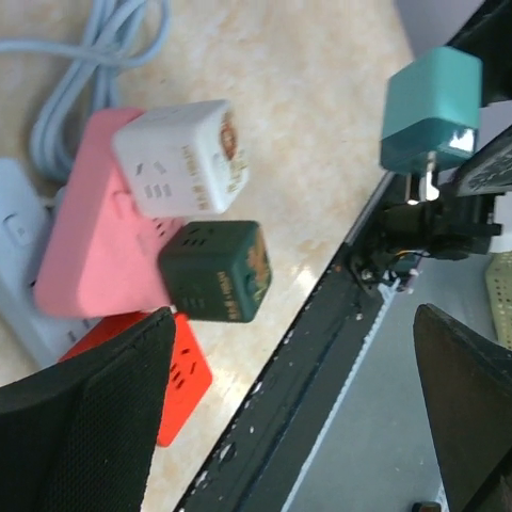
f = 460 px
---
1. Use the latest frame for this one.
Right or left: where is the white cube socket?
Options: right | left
left
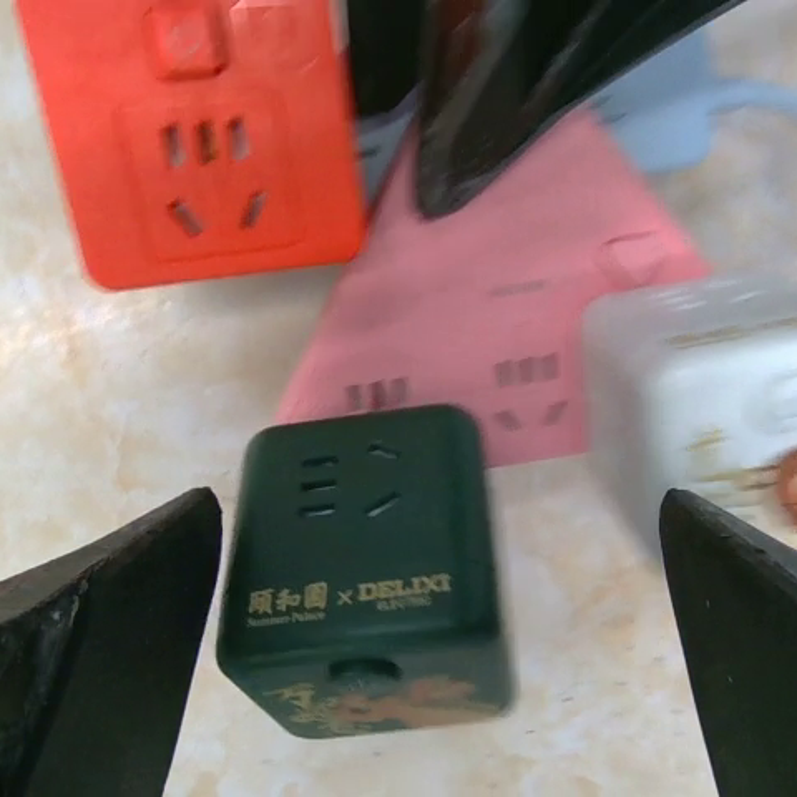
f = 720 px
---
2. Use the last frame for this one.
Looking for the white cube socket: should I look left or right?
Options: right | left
right
